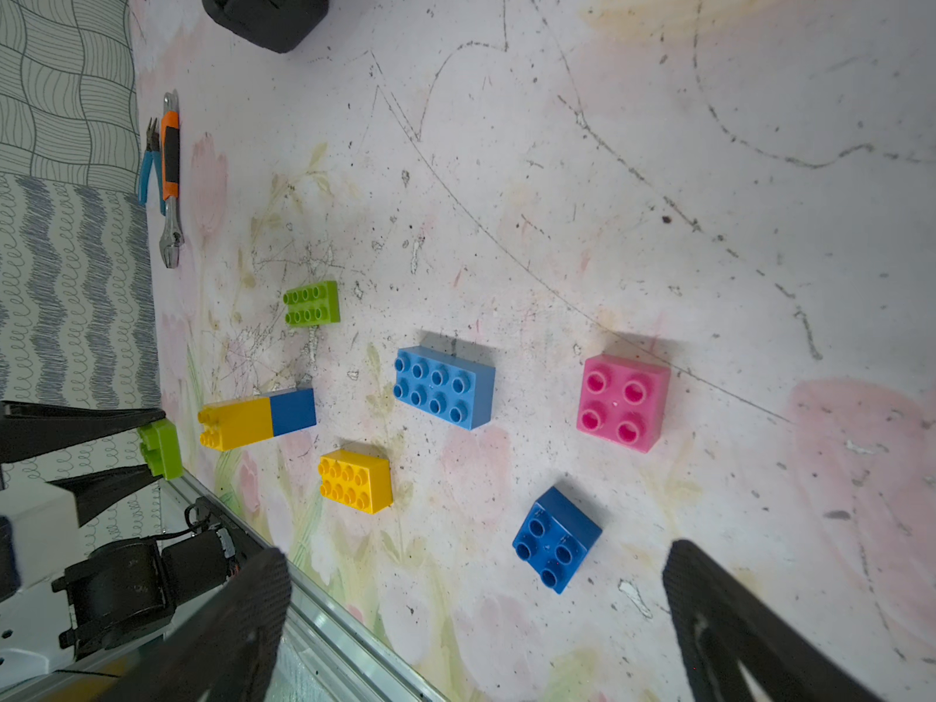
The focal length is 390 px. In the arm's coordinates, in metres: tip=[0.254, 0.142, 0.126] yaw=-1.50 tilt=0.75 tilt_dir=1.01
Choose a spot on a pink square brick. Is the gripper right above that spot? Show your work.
Pink square brick: at (623, 393)
Where the gripper would land: (620, 447)
Gap right in the picture ≈ 0.008 m
Gap up in the picture ≈ 0.029 m
Picture right, in the arm's axes = (cos(yaw), sin(yaw)) = (cos(-1.50), sin(-1.50)) = (0.071, -0.997)
Picture up, in the arm's axes = (-sin(yaw), cos(yaw)) = (0.997, 0.071)
Move = gap right × picture right + gap up × picture up = 0.008 × (0.071, -0.997) + 0.029 × (0.997, 0.071) = (0.029, -0.006) m
Target = tip + move = (0.254, 0.142) + (0.029, -0.006) = (0.283, 0.136) m
Length of the move = √(0.029² + (-0.006)²) = 0.030 m
Lined up (within 0.02 m)? 0.030 ≥ 0.02, so no
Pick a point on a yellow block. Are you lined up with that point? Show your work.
Yellow block: at (354, 474)
Where the gripper would land: (620, 447)
Gap right in the picture ≈ -0.189 m
Gap up in the picture ≈ -0.052 m
Picture right, in the arm's axes = (cos(yaw), sin(yaw)) = (cos(-1.50), sin(-1.50)) = (0.071, -0.997)
Picture up, in the arm's axes = (-sin(yaw), cos(yaw)) = (0.997, 0.071)
Move = gap right × picture right + gap up × picture up = -0.189 × (0.071, -0.997) + (-0.052) × (0.997, 0.071) = (-0.065, 0.185) m
Target = tip + move = (0.254, 0.142) + (-0.065, 0.185) = (0.189, 0.327) m
Length of the move = √((-0.065)² + 0.185²) = 0.196 m
Lined up (within 0.02 m)? 0.196 ≥ 0.02, so no
